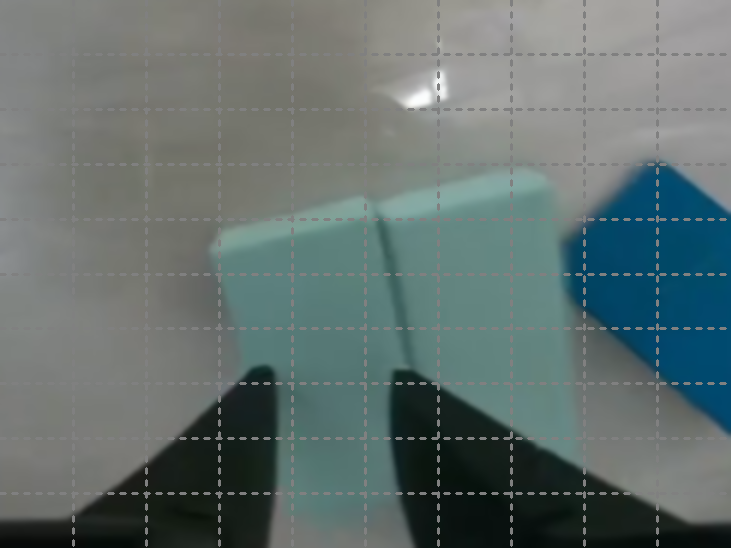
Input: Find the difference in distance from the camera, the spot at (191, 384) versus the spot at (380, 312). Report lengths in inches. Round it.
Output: 1 in
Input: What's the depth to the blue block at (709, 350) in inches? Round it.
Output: 6 in
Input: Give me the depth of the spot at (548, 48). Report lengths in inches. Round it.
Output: 5 in
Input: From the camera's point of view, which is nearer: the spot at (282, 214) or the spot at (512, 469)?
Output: the spot at (512, 469)
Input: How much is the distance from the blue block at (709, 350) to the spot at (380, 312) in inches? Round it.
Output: 3 in
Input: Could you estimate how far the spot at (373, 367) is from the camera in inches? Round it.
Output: 5 in
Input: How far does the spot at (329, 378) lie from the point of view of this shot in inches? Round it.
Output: 5 in
